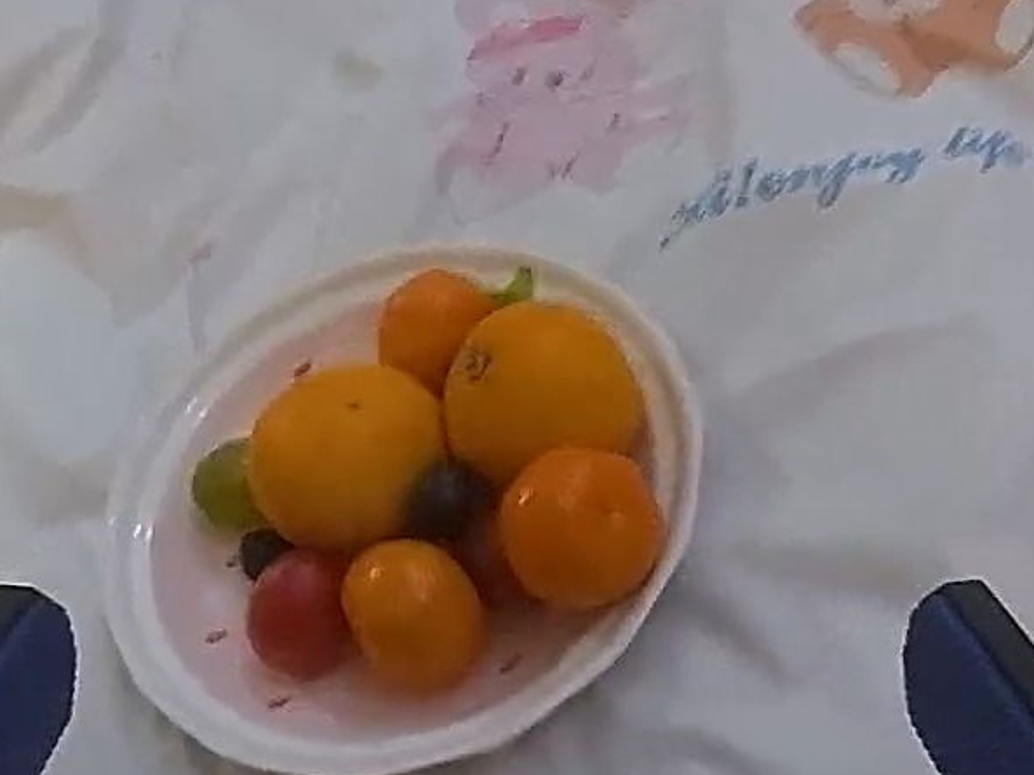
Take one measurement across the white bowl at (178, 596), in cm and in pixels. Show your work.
Real size: about 19.5 cm
Edges: (147, 699), (658, 330)
Apparent size = sqrt((658 - 147)^2 + (699 - 330)^2) = 630 px
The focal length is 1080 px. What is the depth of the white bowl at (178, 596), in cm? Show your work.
Distance from the camera = focal length * real size / apparent size = 1080 * 19.5 / 630 = 33.4 cm
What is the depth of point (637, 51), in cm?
44.5
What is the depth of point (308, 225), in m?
0.441
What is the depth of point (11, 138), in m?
0.532
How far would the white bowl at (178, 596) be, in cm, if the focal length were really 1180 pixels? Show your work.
Distance from the camera = focal length * real size / apparent size = 1180 * 19.5 / 630 = 36.5 cm
